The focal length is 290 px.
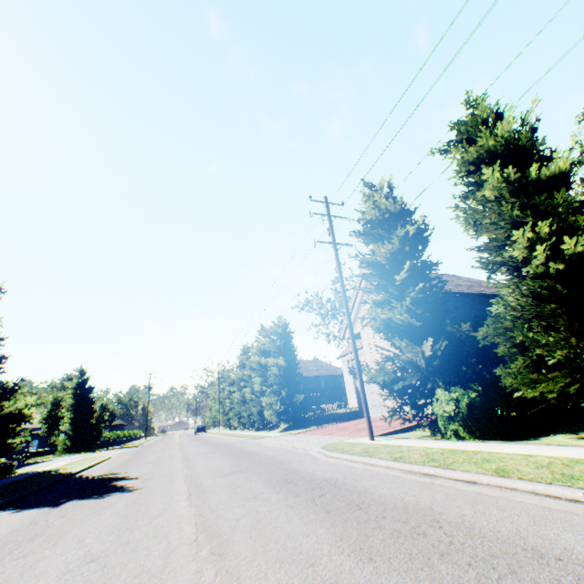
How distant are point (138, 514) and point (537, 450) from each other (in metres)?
8.16

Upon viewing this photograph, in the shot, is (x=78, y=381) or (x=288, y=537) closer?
(x=288, y=537)

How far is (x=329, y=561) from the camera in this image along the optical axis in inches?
113

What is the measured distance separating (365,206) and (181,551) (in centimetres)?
1365

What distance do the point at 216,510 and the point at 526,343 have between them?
7380 mm

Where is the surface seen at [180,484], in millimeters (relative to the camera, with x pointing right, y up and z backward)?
(-2925, -5050, -7641)

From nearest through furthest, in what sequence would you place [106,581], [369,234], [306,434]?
[106,581] → [369,234] → [306,434]

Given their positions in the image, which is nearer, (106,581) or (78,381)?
(106,581)

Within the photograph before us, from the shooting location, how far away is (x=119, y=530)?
15.0 feet

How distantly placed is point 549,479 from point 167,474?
1018 centimetres

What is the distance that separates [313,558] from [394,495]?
236 centimetres

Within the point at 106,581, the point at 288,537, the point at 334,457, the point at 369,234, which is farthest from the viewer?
the point at 369,234

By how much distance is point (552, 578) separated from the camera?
2242mm

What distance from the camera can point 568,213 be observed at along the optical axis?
7.86 m

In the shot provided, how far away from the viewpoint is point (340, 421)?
23.7 m

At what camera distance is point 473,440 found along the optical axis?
8.52 meters

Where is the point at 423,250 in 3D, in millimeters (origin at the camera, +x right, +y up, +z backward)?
(6153, 1937, -13625)

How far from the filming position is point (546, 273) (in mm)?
7867

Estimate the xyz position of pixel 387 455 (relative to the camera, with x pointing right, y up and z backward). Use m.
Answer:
(2.51, -4.32, -7.70)

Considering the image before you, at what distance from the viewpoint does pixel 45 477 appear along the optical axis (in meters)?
12.0

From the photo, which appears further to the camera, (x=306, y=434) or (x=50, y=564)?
(x=306, y=434)

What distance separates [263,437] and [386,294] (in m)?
14.6

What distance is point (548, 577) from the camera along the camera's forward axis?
7.44ft
